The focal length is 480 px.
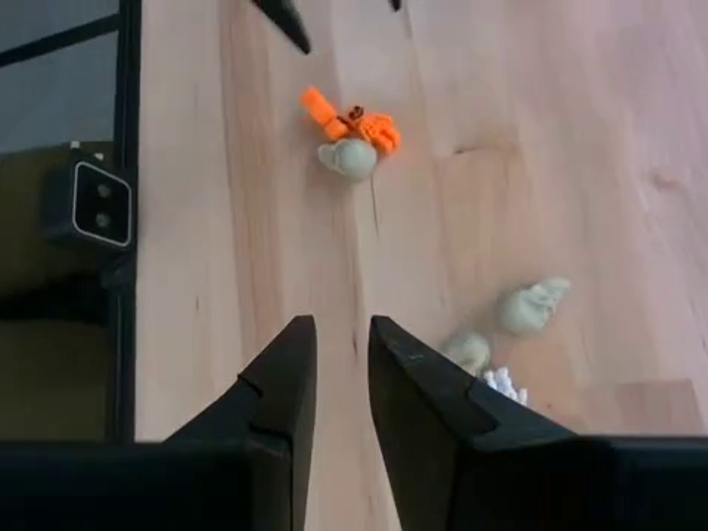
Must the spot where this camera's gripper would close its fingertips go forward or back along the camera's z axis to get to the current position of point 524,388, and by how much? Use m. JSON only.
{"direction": "forward", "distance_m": 0.117}

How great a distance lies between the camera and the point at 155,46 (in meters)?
0.33

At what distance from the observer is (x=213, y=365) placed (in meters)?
0.26

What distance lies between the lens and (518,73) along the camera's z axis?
0.26 m

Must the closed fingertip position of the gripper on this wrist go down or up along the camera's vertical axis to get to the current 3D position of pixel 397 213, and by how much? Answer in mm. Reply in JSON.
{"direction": "up", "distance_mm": 46}

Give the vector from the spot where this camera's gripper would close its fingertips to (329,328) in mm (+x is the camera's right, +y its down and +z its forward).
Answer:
(-12, 15, 143)

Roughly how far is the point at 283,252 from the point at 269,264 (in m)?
0.01

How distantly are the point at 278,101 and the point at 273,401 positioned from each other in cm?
25.8

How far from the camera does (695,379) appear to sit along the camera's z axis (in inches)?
8.44

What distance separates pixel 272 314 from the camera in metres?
0.26

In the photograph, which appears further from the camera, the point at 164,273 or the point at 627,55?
the point at 164,273

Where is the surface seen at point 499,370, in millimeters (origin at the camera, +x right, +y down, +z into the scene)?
(65, 48, 225)

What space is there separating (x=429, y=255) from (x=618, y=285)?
0.277 feet

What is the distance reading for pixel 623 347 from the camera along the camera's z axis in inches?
8.77

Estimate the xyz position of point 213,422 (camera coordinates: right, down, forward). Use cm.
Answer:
(-1.8, 2.0, 6.1)

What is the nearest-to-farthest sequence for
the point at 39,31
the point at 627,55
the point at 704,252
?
the point at 704,252 → the point at 627,55 → the point at 39,31

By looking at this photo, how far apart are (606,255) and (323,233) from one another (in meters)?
0.14

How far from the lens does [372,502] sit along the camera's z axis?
0.754 feet

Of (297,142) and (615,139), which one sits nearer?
(615,139)

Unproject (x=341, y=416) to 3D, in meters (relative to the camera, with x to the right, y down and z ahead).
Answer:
(-0.007, 0.075, 0.242)

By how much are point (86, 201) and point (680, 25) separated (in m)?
0.32

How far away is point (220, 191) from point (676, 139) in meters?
0.24

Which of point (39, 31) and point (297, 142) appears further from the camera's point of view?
point (39, 31)

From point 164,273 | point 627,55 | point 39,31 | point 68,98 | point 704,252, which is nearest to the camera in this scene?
point 704,252

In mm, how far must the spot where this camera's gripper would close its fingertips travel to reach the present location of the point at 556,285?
147

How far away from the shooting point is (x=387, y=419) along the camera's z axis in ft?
0.30

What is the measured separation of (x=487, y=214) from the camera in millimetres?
249
